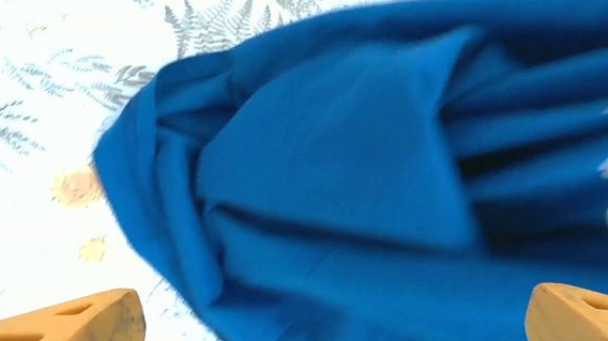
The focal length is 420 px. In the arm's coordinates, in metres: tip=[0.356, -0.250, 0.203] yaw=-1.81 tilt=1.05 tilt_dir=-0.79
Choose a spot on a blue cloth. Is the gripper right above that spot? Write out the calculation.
Blue cloth: pixel (358, 185)
Going straight down, the gripper lands at: (98, 318)
Error right in the picture ≈ 0.062 m
Error up in the picture ≈ 0.054 m
Picture right, in the arm's axes = (cos(yaw), sin(yaw)) = (cos(-1.81), sin(-1.81)) = (-0.237, -0.972)
Picture up, in the arm's axes = (-sin(yaw), cos(yaw)) = (0.972, -0.237)
Move = error right * picture right + error up * picture up = 0.062 * (-0.237, -0.972) + 0.054 * (0.972, -0.237) = (0.038, -0.073) m
New position = tip + move = (0.356, -0.250) + (0.038, -0.073) = (0.394, -0.323) m
Length of the move = sqrt(0.038^2 + (-0.073)^2) = 0.082 m
Lined up (within 0.02 m)? 0.082 >= 0.02, so no
